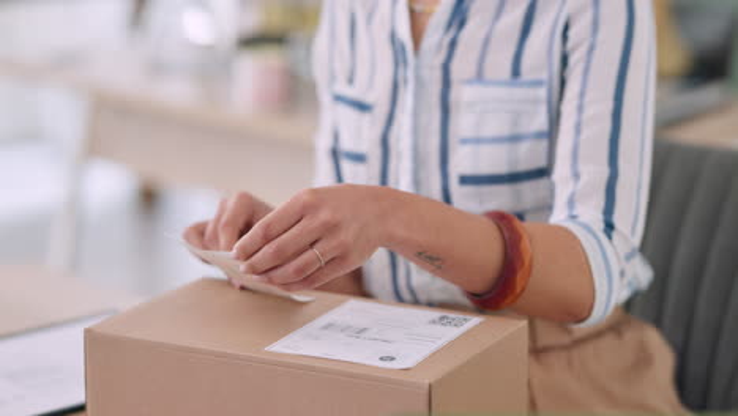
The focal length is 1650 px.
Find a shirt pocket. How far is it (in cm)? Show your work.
Pixel: (502, 147)
Endpoints: (502, 208), (503, 81)
Apparent size = √((503 - 502)² + (208 - 81)²) = 127 px
Actual size ≈ 12.1 cm
Depth = focal length · actual size / apparent size = 1650 · 12.1 / 127 = 157.2 cm
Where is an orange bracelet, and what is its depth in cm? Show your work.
Pixel: (510, 267)
Endpoints: (499, 309), (516, 218)
Apparent size = √((516 - 499)² + (309 - 218)²) = 93 px
Actual size ≈ 7.8 cm
Depth = focal length · actual size / apparent size = 1650 · 7.8 / 93 = 138.4 cm
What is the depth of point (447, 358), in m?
1.194
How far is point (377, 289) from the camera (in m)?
1.626
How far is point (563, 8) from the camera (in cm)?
150.1
